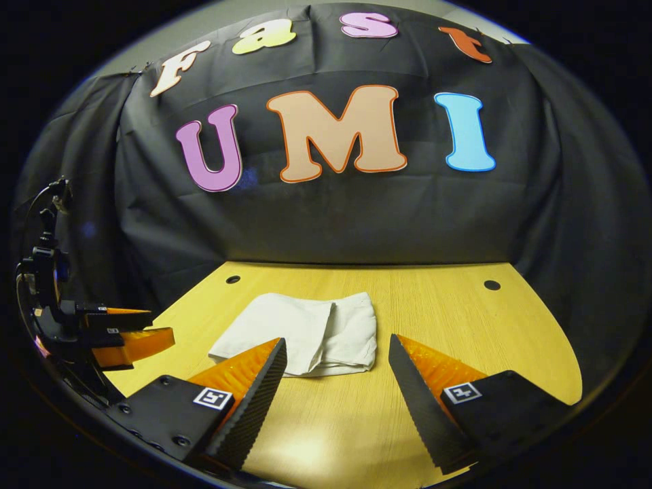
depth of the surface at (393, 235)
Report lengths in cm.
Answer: roughly 66.2 cm
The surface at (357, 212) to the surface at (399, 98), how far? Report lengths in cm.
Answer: roughly 42.2 cm
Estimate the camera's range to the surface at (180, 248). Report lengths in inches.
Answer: roughly 32.2 in
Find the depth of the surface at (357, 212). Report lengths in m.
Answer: roughly 0.656 m
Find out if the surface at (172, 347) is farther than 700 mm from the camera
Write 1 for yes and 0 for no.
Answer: 0
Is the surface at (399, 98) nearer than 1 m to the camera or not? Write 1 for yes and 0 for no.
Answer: 1
